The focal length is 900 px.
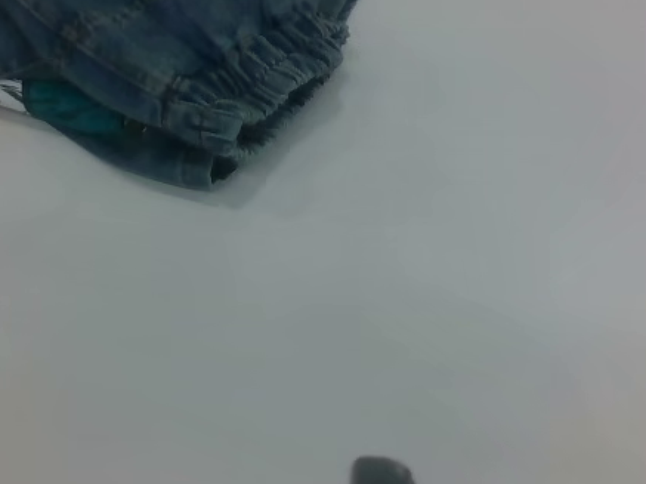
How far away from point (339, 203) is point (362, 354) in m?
0.10

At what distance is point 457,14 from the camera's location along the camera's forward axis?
0.61m

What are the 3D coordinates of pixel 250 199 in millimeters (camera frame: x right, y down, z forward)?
(-41, -25, 512)

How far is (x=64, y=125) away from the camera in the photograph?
0.52 m

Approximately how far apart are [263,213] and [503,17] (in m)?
0.23

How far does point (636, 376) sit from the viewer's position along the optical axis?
0.47 meters

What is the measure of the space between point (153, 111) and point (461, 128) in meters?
0.19

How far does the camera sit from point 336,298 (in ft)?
1.57

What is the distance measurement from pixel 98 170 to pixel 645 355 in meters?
0.31

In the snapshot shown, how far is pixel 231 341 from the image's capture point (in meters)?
0.46

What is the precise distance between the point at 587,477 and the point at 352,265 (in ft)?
0.52

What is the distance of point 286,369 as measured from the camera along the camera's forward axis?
45.2 centimetres

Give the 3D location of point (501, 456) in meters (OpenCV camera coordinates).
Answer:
(0.085, 0.103, 0.436)

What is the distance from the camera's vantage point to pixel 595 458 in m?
0.44

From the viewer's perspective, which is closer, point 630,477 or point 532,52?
point 630,477

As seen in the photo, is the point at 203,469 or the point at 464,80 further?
the point at 464,80

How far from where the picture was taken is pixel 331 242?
49.9 cm

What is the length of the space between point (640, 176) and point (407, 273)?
0.16m

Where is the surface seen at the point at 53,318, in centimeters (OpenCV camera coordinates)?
(-13.9, 4.0, 45.8)

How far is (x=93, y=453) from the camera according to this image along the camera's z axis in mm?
417

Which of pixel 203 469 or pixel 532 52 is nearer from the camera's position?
pixel 203 469
